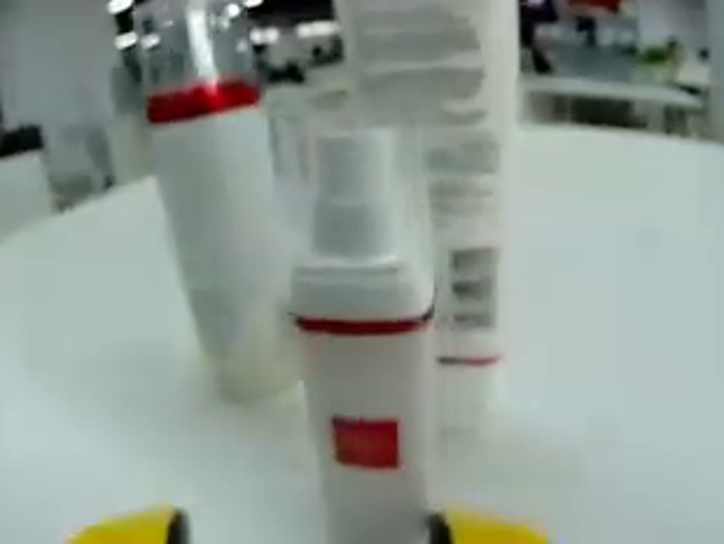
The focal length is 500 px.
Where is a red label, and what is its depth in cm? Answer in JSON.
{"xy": [365, 442], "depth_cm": 10.7}
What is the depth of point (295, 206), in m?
0.095
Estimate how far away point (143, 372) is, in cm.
24.6
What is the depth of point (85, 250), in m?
0.454
